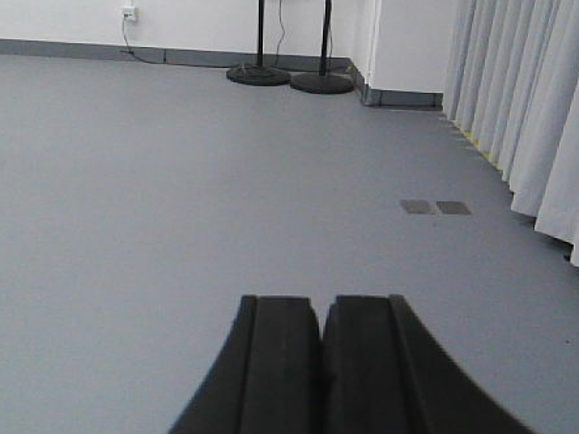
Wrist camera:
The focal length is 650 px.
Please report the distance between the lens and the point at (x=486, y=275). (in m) 1.944 metres.
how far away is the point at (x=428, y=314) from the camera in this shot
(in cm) 172.6 centimetres.
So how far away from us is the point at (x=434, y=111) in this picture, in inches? 135.4 inches.
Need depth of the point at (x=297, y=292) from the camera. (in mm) 1751 millimetres.
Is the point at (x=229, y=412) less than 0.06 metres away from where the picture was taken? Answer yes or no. No.
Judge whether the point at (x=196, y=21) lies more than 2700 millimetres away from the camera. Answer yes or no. Yes.
